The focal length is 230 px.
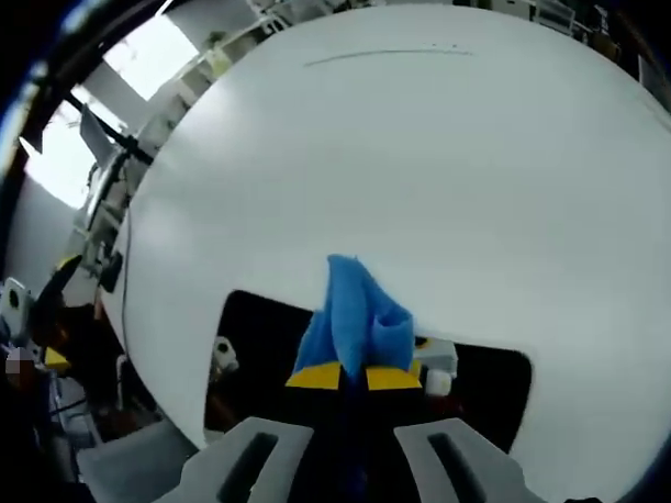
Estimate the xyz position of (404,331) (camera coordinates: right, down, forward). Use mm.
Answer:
(34, 39, 105)

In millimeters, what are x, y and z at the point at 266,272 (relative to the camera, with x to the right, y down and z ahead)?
(-55, 17, 178)

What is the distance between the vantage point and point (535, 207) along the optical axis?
0.12m

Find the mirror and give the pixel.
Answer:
[258,337]

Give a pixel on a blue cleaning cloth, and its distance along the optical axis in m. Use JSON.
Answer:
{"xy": [357, 305], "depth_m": 0.116}

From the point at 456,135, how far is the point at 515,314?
6.07 inches

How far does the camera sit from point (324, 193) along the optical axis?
0.19 meters

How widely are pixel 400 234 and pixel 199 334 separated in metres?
0.20

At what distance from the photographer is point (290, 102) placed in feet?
0.91

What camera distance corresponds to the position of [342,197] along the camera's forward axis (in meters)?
0.18

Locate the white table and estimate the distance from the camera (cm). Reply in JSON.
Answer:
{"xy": [417, 156], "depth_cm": 17.1}

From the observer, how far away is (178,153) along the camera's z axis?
0.38 meters

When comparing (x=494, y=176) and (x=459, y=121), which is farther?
(x=459, y=121)

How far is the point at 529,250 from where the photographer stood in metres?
0.12

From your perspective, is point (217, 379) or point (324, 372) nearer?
point (324, 372)

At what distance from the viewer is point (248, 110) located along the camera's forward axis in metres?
0.32

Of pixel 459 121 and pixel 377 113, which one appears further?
pixel 377 113

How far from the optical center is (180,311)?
20.3 cm

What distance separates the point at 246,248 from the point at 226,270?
0.093ft

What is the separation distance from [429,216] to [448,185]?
32 mm
